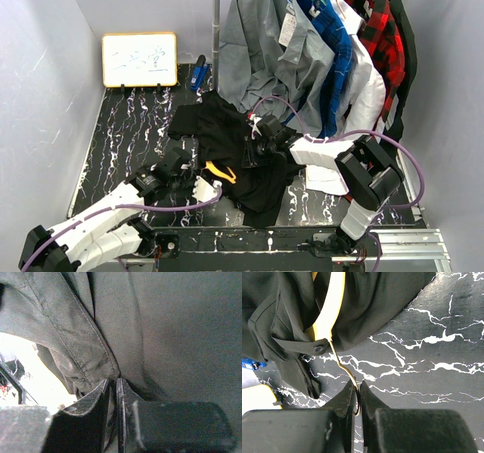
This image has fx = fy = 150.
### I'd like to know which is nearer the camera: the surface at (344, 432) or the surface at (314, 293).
The surface at (344, 432).

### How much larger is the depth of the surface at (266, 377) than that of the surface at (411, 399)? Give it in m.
0.290 m.

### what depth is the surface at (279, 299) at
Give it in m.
0.161 m.

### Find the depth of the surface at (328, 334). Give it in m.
0.154 m.

